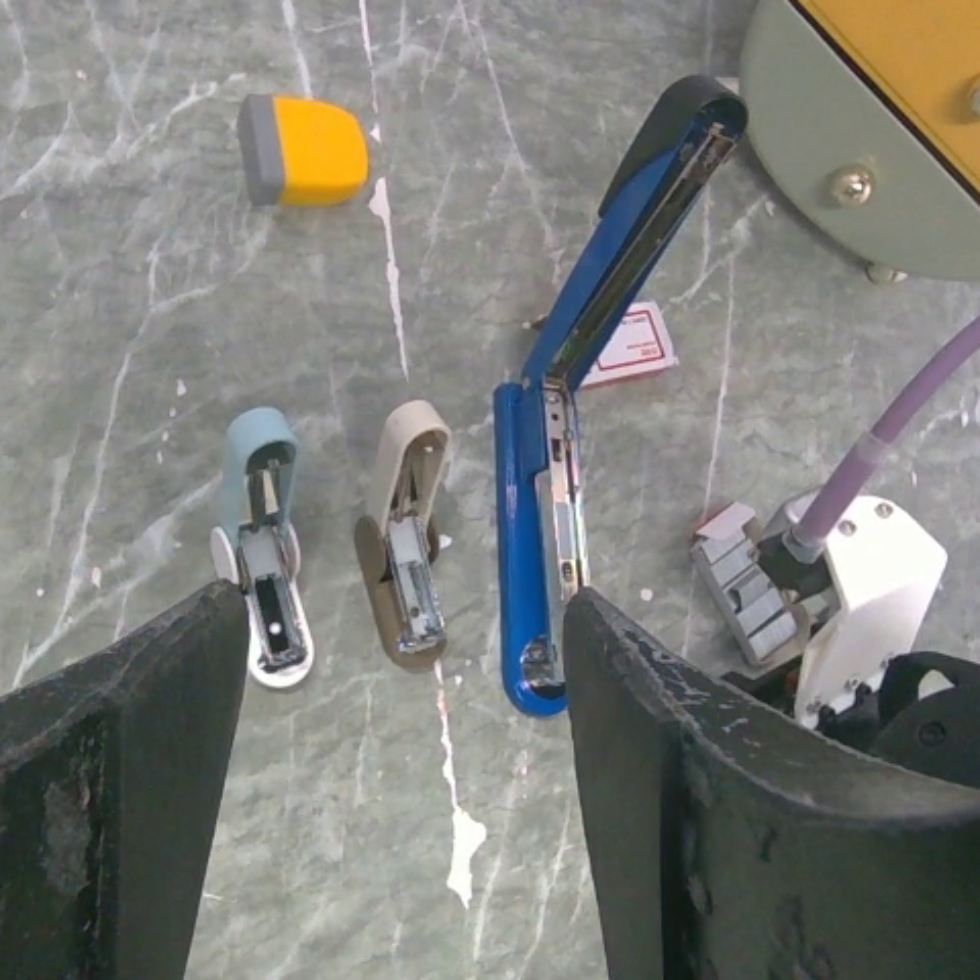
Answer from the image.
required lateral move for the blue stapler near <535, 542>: right
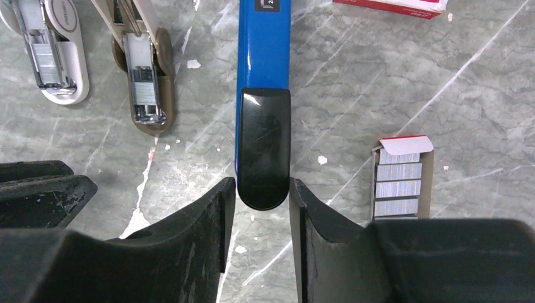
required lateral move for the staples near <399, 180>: right
